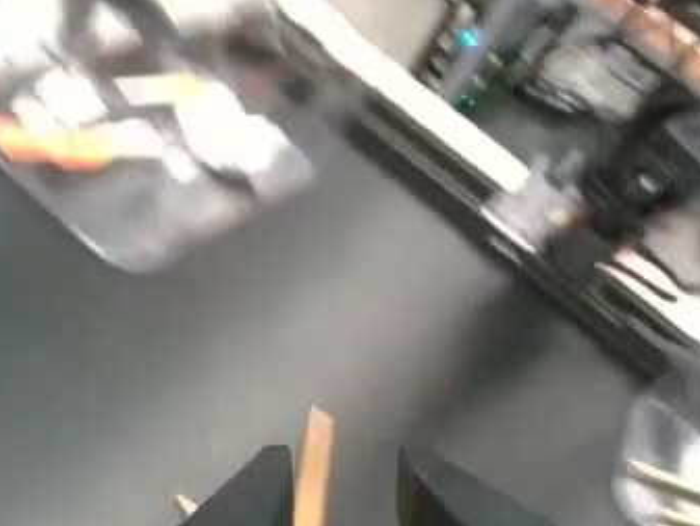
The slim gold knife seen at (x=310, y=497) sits 24.9 cm from the gripper's fingertips.
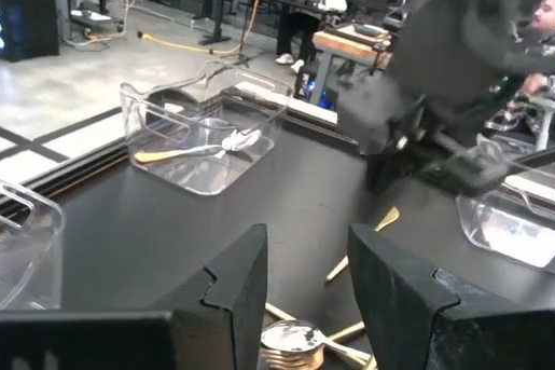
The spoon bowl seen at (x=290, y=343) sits 22.2 cm from the gripper's fingertips.
